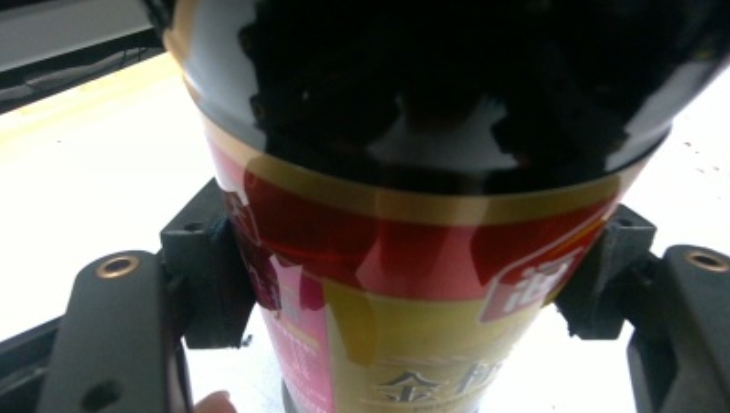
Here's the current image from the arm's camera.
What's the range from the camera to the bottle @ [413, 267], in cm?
5.8

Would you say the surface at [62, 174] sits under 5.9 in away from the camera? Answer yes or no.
No.

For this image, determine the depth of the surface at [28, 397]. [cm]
6.5

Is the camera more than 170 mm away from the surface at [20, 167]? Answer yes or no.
Yes.

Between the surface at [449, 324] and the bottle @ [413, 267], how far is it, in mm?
16

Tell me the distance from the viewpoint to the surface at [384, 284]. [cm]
6.1

